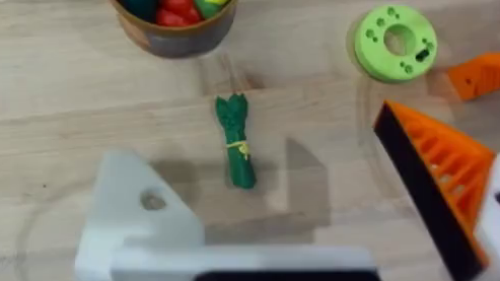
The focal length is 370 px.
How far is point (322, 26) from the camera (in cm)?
47.8
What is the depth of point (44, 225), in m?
0.382
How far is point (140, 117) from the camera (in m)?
0.426
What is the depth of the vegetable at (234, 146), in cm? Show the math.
True size ≈ 10.3 cm
Edge pixels: (230, 96), (239, 187)
Size in pixels = √((239 − 230)² + (187 − 96)²) = 91 px
Distance = focal length × true size / size in pixels = 370 × 10.3 / 91 = 41.9 cm
